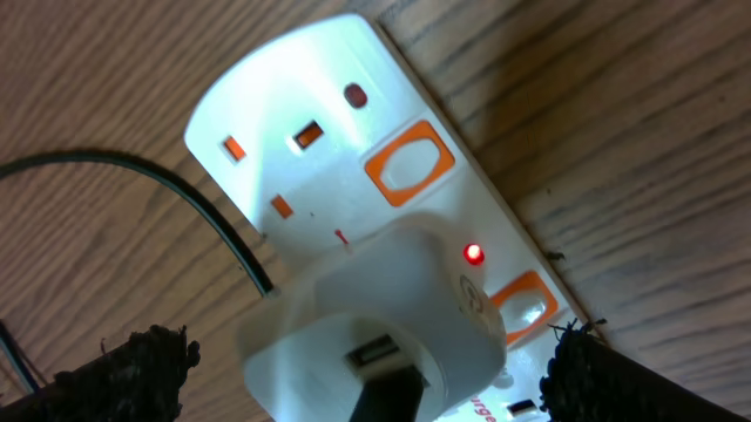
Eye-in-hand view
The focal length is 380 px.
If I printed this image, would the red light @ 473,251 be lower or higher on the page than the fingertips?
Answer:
higher
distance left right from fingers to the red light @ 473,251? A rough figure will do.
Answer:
3 cm to the right
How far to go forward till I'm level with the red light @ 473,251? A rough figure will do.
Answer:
2 cm
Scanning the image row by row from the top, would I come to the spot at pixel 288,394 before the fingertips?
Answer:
no
